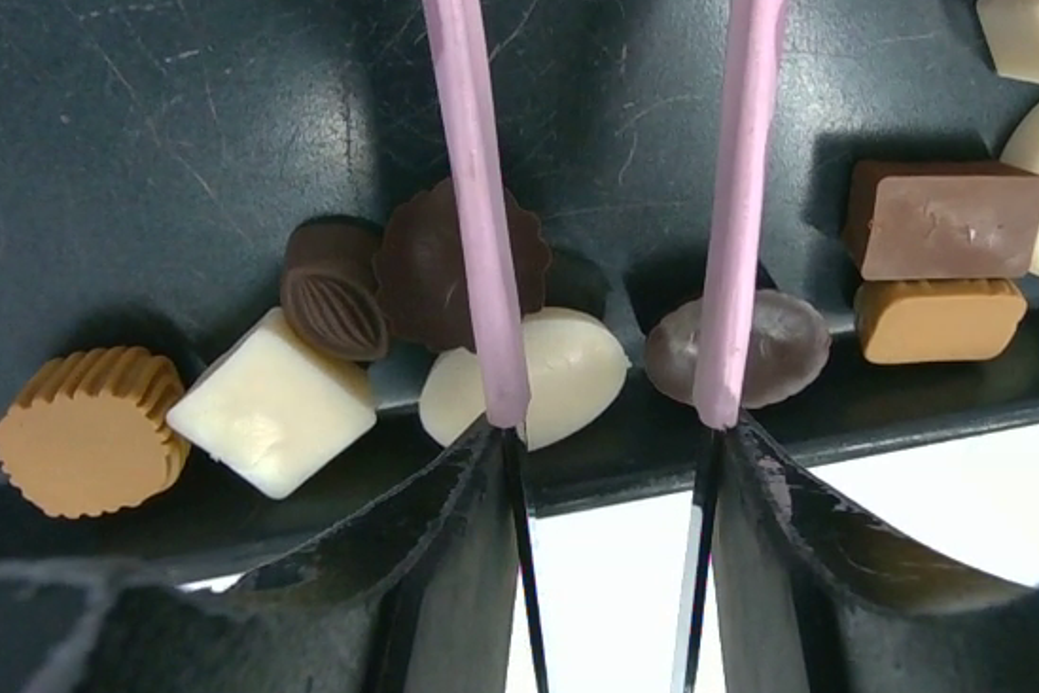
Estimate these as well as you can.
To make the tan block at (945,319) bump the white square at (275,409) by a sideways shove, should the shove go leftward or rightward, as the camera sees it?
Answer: Leftward.
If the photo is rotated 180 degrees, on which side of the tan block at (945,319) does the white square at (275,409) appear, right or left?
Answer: Right.
